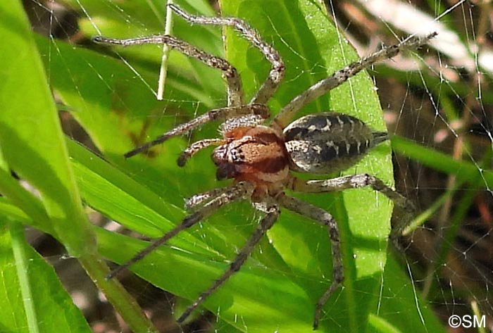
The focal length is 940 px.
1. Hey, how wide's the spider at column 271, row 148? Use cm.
Around 3.0 centimetres across.
